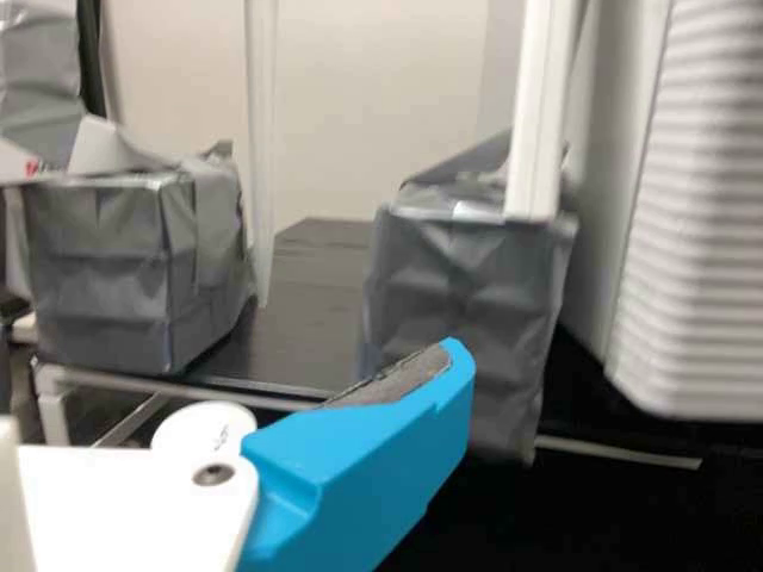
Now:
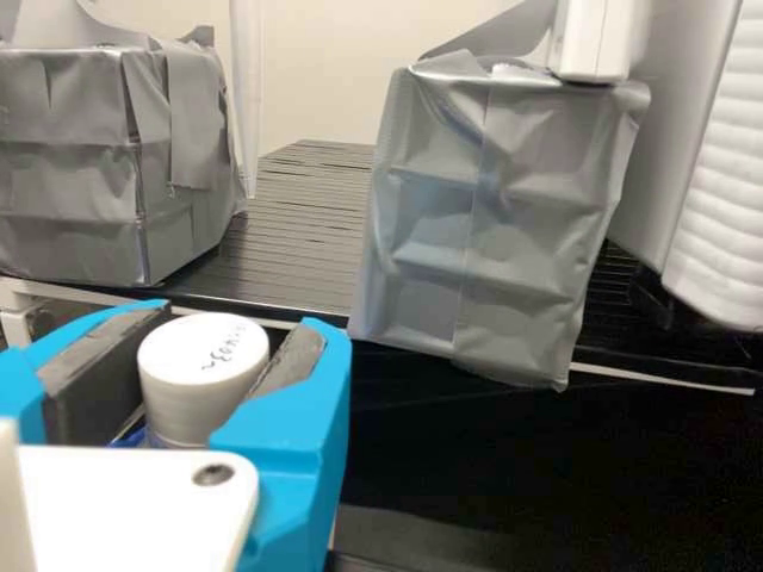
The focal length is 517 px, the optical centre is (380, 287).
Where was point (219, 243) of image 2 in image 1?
[233, 328]
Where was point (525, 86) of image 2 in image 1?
[478, 223]
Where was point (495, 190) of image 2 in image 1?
[461, 298]
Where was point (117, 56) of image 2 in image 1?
[156, 189]
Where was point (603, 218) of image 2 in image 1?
[549, 321]
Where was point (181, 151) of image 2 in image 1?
[204, 256]
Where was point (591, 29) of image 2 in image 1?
[525, 184]
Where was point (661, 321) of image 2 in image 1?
[609, 403]
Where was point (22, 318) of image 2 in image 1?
[59, 401]
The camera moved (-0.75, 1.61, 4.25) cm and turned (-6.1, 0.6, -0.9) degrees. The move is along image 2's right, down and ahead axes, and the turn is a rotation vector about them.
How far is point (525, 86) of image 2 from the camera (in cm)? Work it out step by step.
Same point in image 1: (478, 223)
Lens distortion: small
Corrected for the turn = (478, 223) rotated by (6.1, -0.6, 0.9) degrees = (476, 168)
Shift in y = 168 − 86 = 82 px
Pixels from centre = 168 − 287 = -119 px
Depth = (focal length × move down − pixels from centre × move ahead) ÷ shift = (517 × 1.61 − (-119) × 4.25) ÷ 82 = (832.37 − (-505.75)) ÷ 82 = 1338.12 ÷ 82 = 16.3 cm
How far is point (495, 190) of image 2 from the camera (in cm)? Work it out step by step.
Same point in image 1: (461, 298)
Lens distortion: small
Corrected for the turn = (461, 298) rotated by (6.1, -0.6, 0.9) degrees = (456, 244)
Shift in y = 244 − 190 = 54 px
Pixels from centre = 244 − 287 = -43 px
Depth = (focal length × move down − pixels from centre × move ahead) ÷ shift = (517 × 1.61 − (-43) × 4.25) ÷ 54 = (832.37 − (-182.75)) ÷ 54 = 1015.12 ÷ 54 = 18.8 cm
